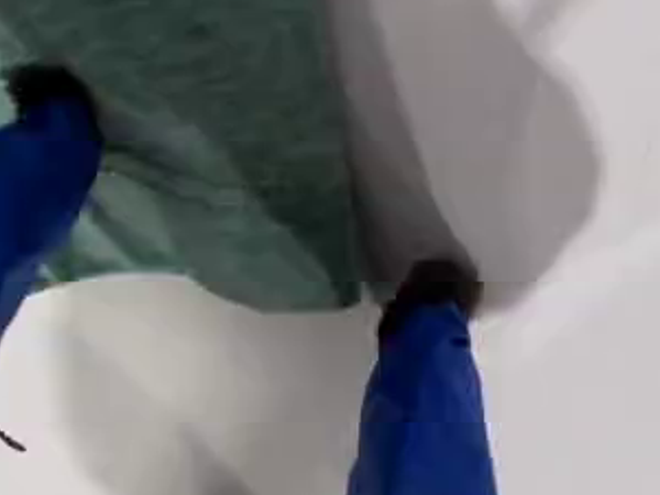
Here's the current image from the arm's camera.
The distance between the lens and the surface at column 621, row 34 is 13.1 cm.
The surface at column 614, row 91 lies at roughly 13.5 cm from the camera.
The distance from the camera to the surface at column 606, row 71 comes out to 13.4 cm.
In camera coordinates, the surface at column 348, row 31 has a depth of 14.2 cm.
